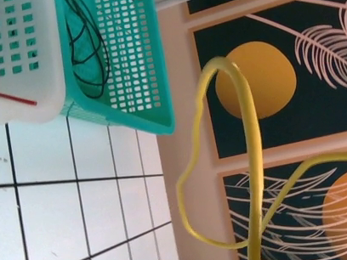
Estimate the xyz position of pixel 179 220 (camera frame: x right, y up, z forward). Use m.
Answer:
(0.013, -0.212, 0.778)

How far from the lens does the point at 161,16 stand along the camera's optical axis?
33.33 inches

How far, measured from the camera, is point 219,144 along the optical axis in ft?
2.516

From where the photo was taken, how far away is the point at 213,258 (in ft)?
2.425

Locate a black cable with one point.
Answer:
(85,47)

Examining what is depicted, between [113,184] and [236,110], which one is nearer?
[113,184]

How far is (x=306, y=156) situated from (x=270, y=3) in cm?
35.3

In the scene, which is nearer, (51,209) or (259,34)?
(51,209)

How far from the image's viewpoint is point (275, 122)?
2.393 feet

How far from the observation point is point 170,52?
2.724 feet

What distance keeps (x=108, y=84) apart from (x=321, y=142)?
17.68 inches

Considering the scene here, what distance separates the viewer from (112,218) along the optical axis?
0.504m

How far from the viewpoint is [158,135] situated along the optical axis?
812 millimetres

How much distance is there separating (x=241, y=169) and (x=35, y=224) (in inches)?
18.99

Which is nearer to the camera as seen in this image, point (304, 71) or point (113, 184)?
point (113, 184)

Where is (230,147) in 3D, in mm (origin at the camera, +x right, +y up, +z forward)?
(129, -40, 758)

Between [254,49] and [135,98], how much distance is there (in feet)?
1.148

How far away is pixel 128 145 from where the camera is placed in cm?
60.4
